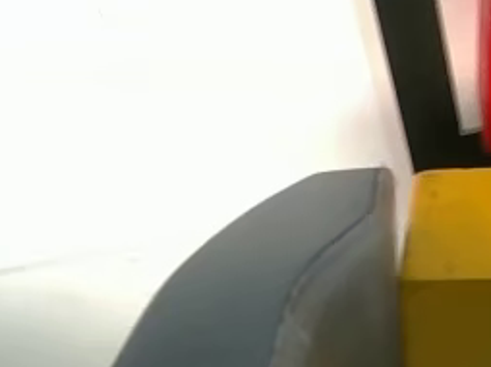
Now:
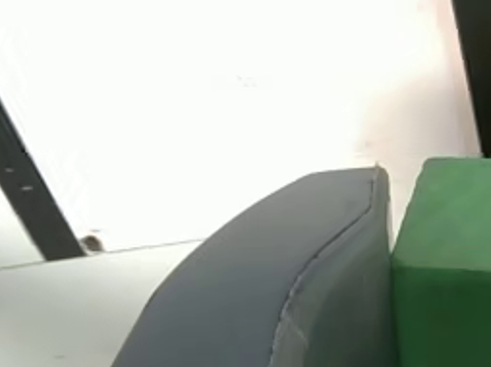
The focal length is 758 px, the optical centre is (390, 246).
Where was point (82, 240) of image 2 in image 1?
out of view
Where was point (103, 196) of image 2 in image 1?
out of view
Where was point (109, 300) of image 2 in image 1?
out of view
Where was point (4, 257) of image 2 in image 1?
out of view
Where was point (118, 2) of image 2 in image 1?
out of view
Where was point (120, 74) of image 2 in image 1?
out of view
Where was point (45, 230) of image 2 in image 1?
out of view
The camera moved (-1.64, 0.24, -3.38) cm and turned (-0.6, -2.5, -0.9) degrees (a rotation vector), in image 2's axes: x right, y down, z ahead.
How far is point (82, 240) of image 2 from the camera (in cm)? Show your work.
Match in image 1: out of view, so can't triangulate
Depth by eye ≈ 31.1 cm
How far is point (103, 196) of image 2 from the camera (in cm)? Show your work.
Match in image 1: out of view, so can't triangulate
Depth by eye ≈ 29.7 cm
